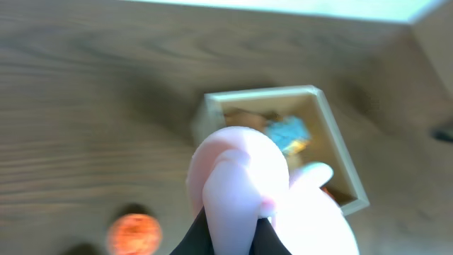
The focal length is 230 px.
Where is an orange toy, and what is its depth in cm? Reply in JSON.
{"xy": [134, 236], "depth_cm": 27.8}
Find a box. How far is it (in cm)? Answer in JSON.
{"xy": [299, 101], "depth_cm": 38.2}
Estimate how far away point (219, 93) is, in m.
0.427
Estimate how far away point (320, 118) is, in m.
0.372
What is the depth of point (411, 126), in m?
0.607
